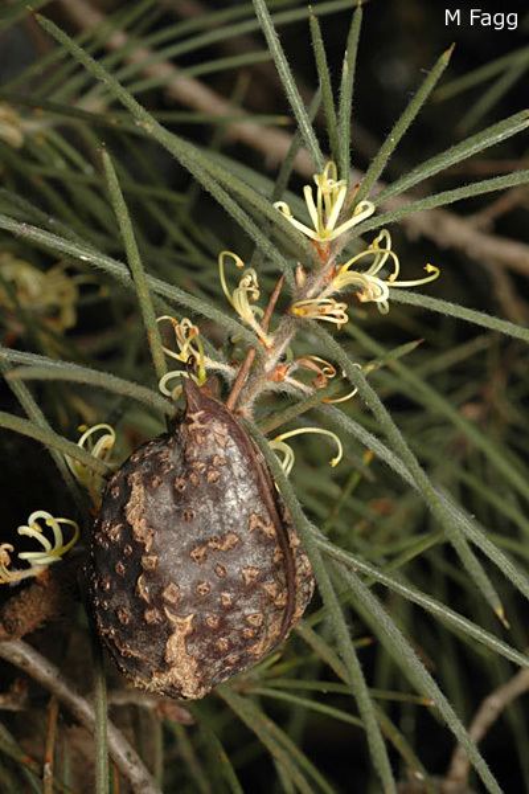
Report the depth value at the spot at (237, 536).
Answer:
164 mm
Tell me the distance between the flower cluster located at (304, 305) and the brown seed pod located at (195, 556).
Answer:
26 mm
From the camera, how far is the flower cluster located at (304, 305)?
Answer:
168 mm
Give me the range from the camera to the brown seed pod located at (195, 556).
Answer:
163 mm
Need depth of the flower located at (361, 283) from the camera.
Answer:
171 mm
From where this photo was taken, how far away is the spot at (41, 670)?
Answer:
195 mm
